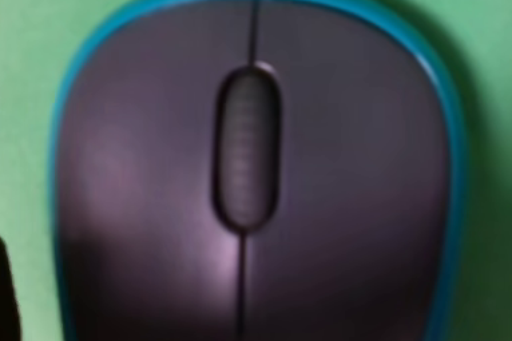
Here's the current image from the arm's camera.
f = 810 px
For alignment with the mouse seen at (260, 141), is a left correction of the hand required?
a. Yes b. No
a. Yes
